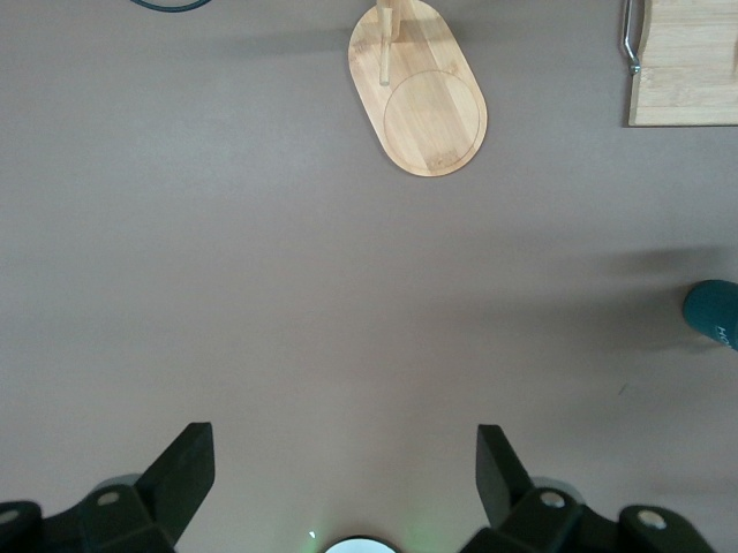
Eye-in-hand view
estimated depth of the point at <715, 81> - 53.4 cm.
the point at <439, 106> → the cup at pixel <713, 313> length - 42.7 cm.
line length the point at <29, 216> to the point at <715, 81> - 90.2 cm.
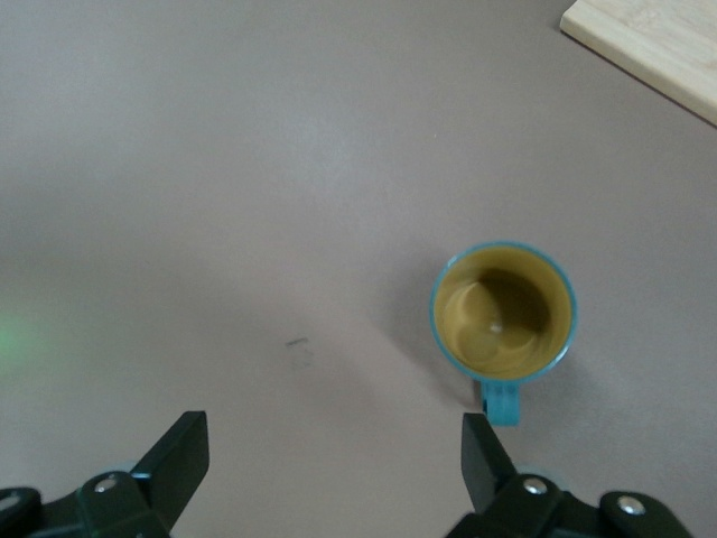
estimated depth of the point at <616, 38> - 35.6 cm.
the point at <198, 124> → the cup at pixel <504, 312> length - 35.3 cm.
line length the point at <177, 192> to the point at <347, 119> - 18.5 cm.
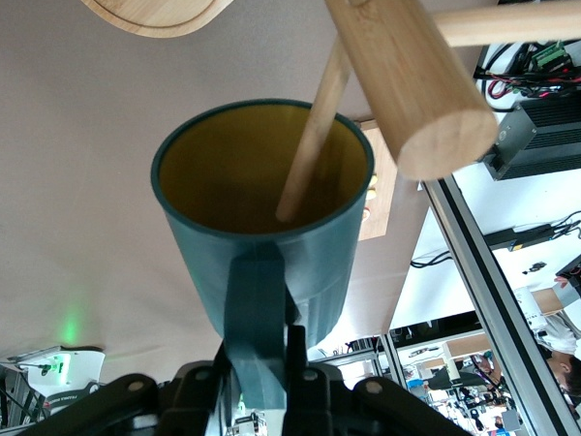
estimated depth of the thick post at pixel <402, 70> - 8.7 cm.
the thin peg at pixel <309, 138> → the point at <196, 55> length - 28.5 cm.
line length the point at <503, 76> to the thick post at pixel <402, 70> - 46.0 cm.
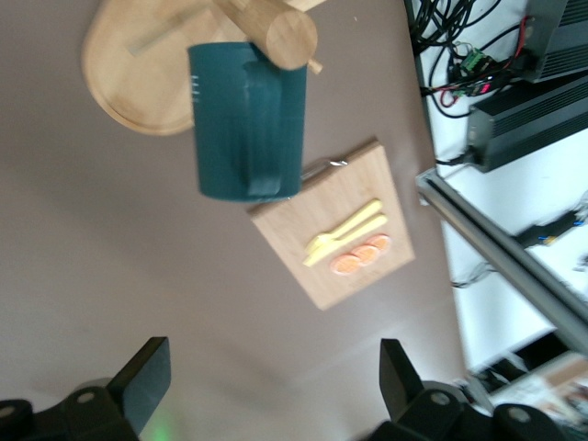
estimated depth of the cup at pixel <249, 129> - 18.1 cm.
the cup at pixel <249, 129> → the rack at pixel <130, 83> length - 29.1 cm.
line length the point at <98, 408> to the point at <107, 87> - 38.7 cm.
